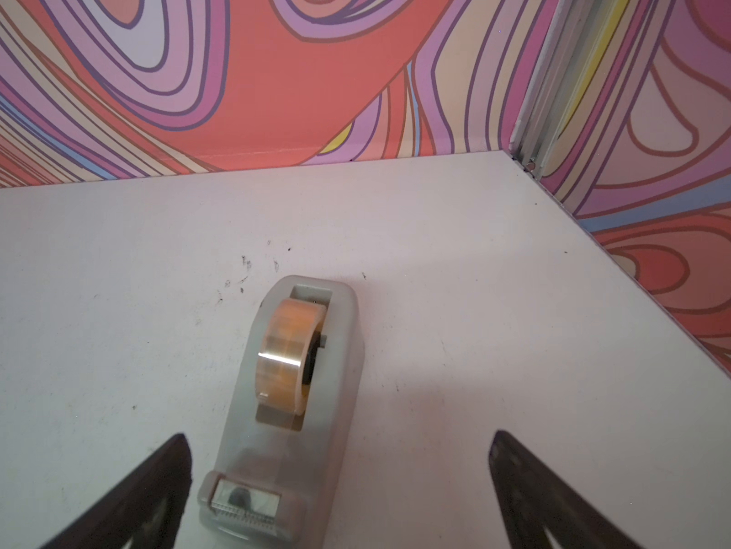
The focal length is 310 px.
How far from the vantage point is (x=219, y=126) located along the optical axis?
362mm

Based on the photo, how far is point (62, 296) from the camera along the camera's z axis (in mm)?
219

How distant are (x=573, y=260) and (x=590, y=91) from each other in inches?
7.05

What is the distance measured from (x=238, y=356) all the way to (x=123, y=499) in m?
0.132

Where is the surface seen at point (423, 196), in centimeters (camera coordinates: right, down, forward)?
(6.0, -7.7, 33.1)

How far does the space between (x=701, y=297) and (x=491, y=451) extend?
26.0 centimetres

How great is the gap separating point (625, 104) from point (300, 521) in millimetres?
392

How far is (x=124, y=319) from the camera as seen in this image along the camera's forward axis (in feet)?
0.683

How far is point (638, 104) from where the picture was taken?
28.3 cm

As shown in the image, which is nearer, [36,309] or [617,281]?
[36,309]

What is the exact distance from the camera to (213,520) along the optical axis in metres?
0.112

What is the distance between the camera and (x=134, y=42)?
0.301m

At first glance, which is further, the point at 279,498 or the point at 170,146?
the point at 170,146

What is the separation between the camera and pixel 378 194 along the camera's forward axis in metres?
0.333

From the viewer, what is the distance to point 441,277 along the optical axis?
24.9cm

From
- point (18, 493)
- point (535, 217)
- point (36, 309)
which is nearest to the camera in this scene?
point (18, 493)

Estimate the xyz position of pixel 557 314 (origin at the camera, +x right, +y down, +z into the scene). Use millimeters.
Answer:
(137, 27, 229)

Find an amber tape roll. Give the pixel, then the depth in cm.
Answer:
(287,351), 13.4 cm
